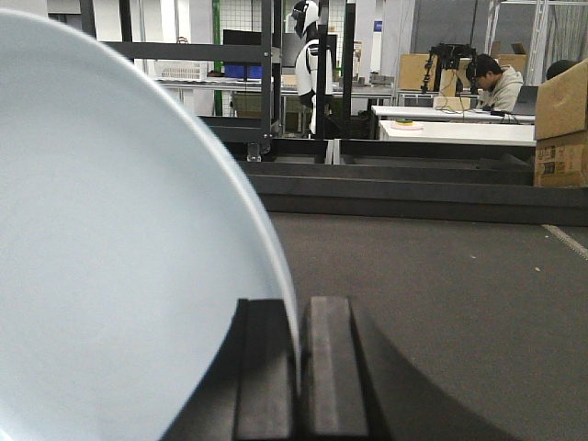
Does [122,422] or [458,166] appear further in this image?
[458,166]

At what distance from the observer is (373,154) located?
1.858 metres

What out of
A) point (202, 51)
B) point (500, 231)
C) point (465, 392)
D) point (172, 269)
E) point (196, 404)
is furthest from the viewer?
point (202, 51)

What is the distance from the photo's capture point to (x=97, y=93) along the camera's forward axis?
134mm

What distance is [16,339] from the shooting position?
15.2 cm

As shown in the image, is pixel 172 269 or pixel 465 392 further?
pixel 465 392

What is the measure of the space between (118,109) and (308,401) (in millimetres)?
100

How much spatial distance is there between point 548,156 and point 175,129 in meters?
1.142

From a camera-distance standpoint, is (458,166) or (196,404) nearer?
(196,404)

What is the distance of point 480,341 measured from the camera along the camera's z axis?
57.2 centimetres

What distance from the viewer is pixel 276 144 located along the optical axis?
6.386 ft

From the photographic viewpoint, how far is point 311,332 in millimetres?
93

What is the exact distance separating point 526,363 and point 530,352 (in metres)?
0.026

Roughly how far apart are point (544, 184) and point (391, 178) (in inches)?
14.17

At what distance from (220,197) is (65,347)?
7.8 centimetres

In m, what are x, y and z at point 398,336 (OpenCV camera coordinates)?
(0.132, 0.166, 0.577)

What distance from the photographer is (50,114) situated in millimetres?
145

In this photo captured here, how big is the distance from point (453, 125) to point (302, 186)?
1670 millimetres

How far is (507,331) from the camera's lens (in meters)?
0.594

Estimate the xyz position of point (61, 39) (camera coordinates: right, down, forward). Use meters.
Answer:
(-0.062, -0.044, 0.122)

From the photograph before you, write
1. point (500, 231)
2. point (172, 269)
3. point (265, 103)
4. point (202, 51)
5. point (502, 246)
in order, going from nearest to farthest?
point (172, 269) < point (502, 246) < point (500, 231) < point (202, 51) < point (265, 103)

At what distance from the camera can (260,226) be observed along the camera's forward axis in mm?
109

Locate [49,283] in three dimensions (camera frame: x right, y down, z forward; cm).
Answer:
(-8.2, 2.6, 15.4)
